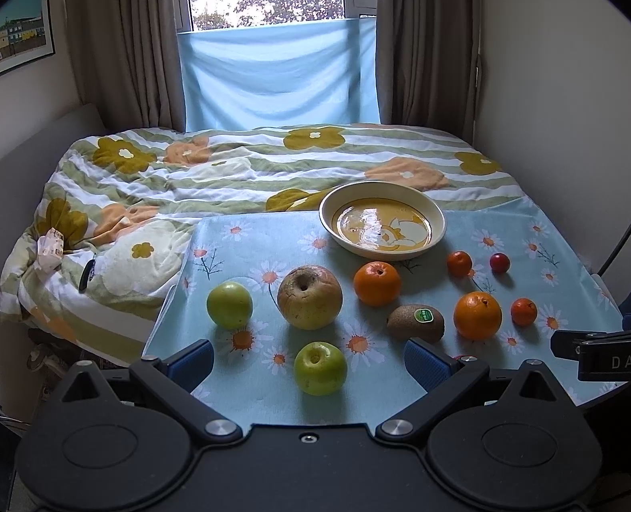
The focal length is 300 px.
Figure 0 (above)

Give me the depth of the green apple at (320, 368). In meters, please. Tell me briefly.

Depth: 0.25 meters.

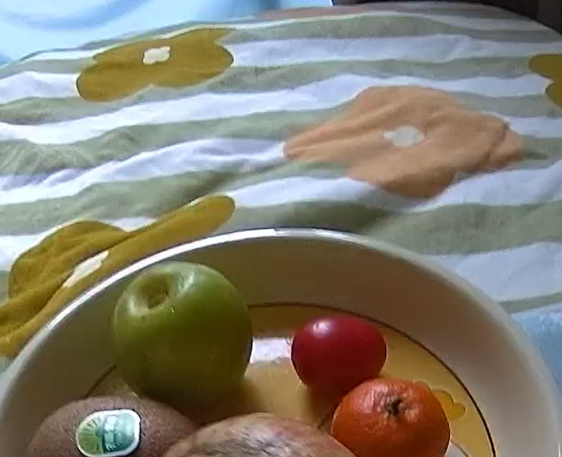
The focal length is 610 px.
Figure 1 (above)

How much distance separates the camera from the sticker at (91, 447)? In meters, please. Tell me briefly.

Maybe 0.17 meters.

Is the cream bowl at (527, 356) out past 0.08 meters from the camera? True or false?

True

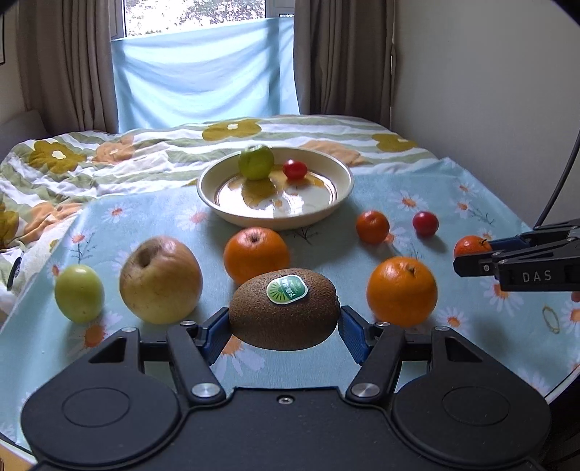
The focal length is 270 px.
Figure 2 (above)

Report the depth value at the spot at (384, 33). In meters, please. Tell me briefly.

About 1.05 meters from the camera.

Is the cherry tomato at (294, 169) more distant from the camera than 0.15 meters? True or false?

True

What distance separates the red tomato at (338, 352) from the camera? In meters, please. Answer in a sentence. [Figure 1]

It's 0.22 meters away.

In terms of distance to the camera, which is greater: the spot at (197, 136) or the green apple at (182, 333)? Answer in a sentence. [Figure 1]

The spot at (197, 136) is further.

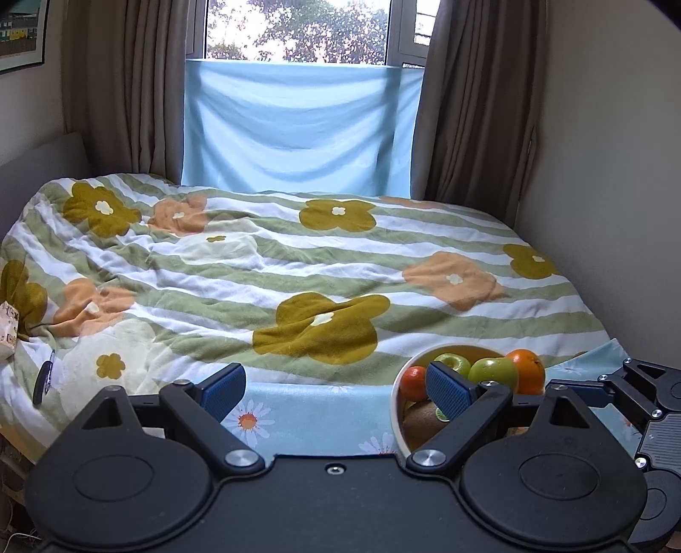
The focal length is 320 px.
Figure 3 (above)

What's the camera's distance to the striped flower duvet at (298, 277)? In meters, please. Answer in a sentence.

The depth is 0.82 meters.

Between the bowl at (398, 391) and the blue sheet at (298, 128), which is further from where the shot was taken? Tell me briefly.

The blue sheet.

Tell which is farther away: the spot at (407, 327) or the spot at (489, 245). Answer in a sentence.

The spot at (489, 245) is the more distant one.

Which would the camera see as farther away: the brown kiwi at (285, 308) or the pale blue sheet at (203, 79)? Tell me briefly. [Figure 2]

Farther: the pale blue sheet

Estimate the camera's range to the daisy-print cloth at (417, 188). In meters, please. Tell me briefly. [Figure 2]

Somewhere near 0.38 meters.

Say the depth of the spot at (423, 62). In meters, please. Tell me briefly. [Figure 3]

1.14 meters, roughly.

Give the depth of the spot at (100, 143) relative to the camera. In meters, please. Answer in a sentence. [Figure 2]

I'd estimate 1.10 meters.

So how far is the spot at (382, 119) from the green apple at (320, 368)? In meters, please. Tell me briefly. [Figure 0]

approx 1.63 meters

